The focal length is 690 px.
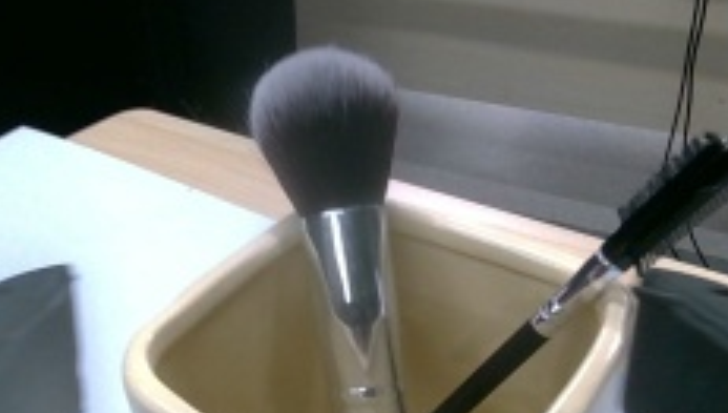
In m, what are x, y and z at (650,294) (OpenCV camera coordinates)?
(0.038, 0.012, 0.097)

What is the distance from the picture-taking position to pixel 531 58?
4.634 feet

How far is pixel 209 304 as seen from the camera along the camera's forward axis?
0.476 feet

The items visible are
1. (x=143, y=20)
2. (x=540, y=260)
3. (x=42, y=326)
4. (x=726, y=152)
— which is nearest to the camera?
(x=42, y=326)

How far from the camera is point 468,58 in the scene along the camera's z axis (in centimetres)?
148.6

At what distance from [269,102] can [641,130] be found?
4.389ft

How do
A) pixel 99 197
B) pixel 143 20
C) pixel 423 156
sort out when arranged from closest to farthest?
pixel 99 197 → pixel 143 20 → pixel 423 156

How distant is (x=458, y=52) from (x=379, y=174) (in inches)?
54.46

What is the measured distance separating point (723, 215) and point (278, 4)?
95.0cm

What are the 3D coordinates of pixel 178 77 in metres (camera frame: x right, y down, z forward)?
(-0.412, -0.284, 1.496)

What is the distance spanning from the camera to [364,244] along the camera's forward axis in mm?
155

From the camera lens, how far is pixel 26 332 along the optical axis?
74 mm

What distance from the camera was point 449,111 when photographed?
1.582 meters

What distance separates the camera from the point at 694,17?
1.230 m

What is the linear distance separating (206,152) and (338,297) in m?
0.361

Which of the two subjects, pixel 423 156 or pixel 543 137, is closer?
pixel 543 137

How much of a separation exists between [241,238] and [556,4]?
113.4 centimetres

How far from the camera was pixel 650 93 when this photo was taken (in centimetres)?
132.9

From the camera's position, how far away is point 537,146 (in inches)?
59.54

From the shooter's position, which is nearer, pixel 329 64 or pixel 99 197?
pixel 329 64

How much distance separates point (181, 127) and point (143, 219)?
0.568ft

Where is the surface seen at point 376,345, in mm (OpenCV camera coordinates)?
(2, 31, 153)

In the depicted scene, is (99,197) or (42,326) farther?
(99,197)
